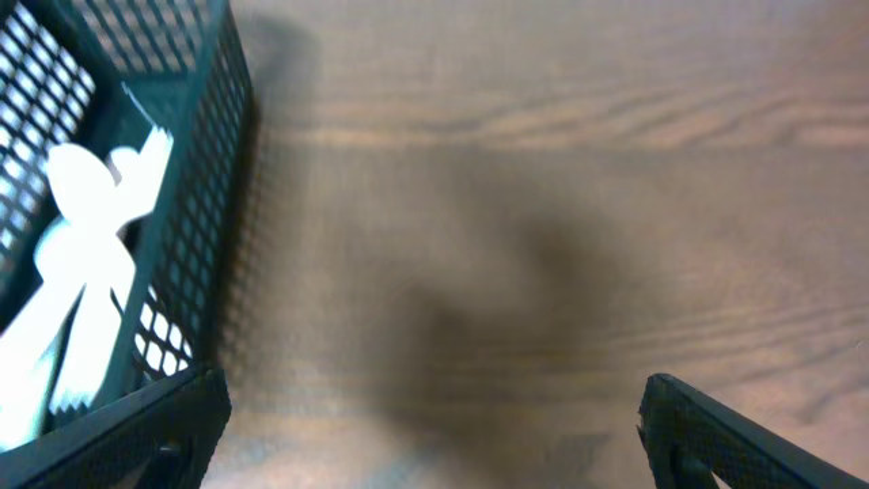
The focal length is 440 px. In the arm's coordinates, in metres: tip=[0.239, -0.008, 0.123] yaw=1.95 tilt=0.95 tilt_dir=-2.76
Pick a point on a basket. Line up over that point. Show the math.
Basket: at (95, 49)
Going straight down, the gripper lands at: (433, 455)
Error right in the image ≈ -0.223 m
Error up in the image ≈ 0.235 m
Image right, in the arm's axes = (cos(yaw), sin(yaw)) = (cos(1.95), sin(1.95)) = (-0.370, 0.929)
Image up, in the arm's axes = (-sin(yaw), cos(yaw)) = (-0.929, -0.370)
Move = error right × image right + error up × image up = -0.223 × (-0.370, 0.929) + 0.235 × (-0.929, -0.370) = (-0.136, -0.294) m
Goal = tip + move = (0.239, -0.008) + (-0.136, -0.294) = (0.103, -0.302) m
Length of the move = √((-0.136)² + (-0.294)²) = 0.324 m
Lined up before moving (within 0.02 m)? 0.324 ≥ 0.02, so no
